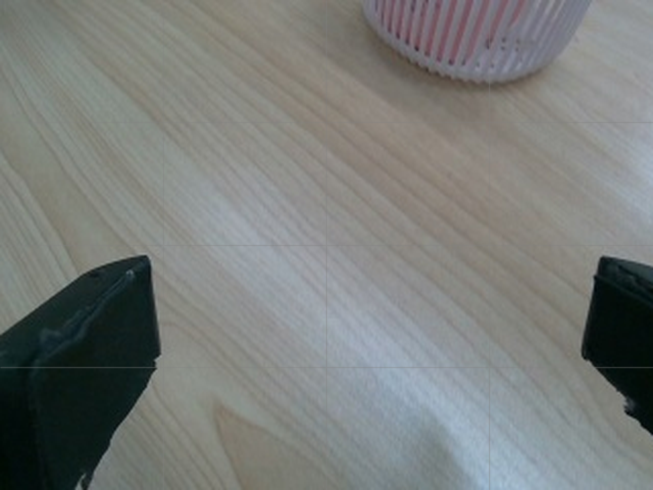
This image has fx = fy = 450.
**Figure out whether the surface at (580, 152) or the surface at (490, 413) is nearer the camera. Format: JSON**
{"estimate": "surface at (490, 413)"}

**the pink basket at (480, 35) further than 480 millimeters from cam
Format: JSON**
{"estimate": false}

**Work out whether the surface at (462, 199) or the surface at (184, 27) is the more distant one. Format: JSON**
{"estimate": "surface at (184, 27)"}

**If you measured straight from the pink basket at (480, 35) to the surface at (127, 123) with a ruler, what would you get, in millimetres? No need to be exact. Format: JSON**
{"estimate_mm": 180}

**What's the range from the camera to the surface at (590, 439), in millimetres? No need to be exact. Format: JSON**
{"estimate_mm": 149}

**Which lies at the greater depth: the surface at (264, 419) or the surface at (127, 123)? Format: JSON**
{"estimate": "surface at (127, 123)"}

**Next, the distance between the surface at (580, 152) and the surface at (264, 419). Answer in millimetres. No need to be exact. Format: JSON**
{"estimate_mm": 192}

